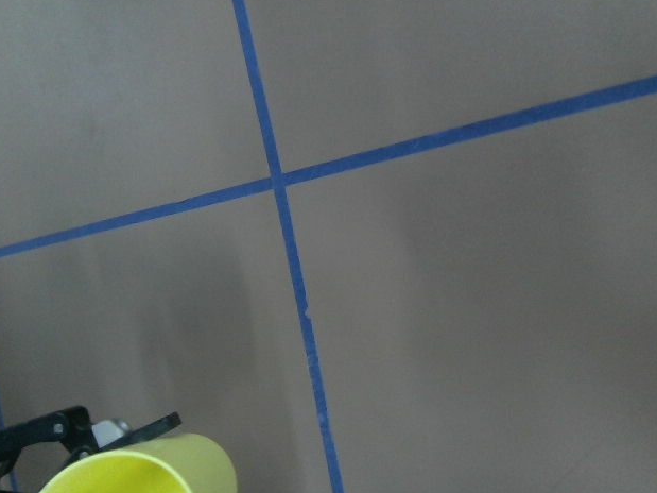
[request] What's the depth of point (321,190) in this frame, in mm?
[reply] Approximately 352 millimeters.
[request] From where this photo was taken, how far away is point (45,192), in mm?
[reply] Around 458 millimeters.
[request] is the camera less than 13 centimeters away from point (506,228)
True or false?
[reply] false
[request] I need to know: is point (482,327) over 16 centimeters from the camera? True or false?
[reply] true
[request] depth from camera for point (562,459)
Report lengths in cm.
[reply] I'd say 30.8 centimeters.
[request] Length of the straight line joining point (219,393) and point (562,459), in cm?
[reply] 25.5 centimeters or so.
